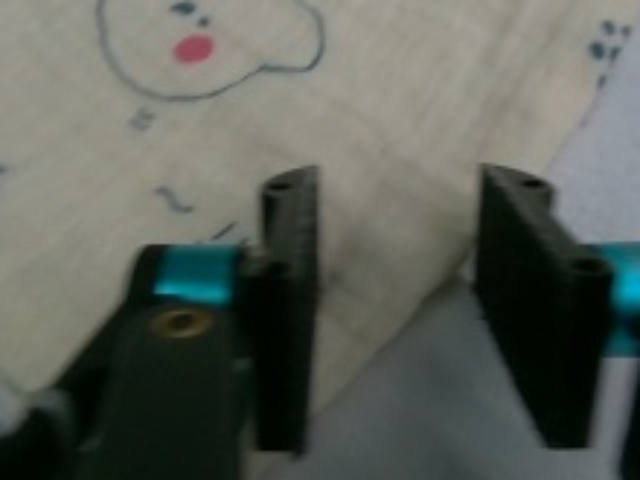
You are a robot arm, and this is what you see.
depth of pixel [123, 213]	12 cm
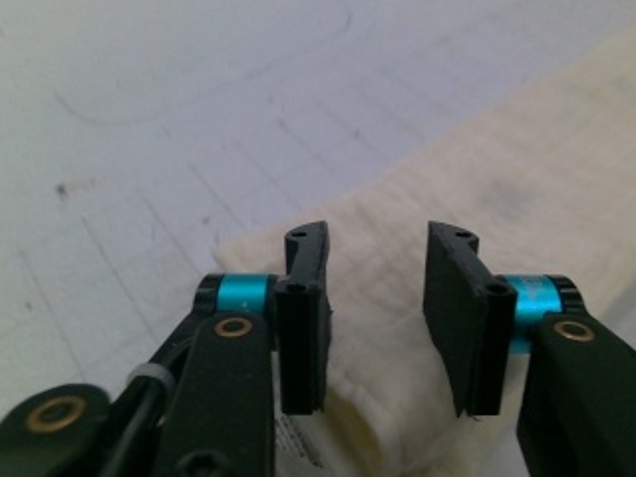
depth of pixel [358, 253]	12 cm
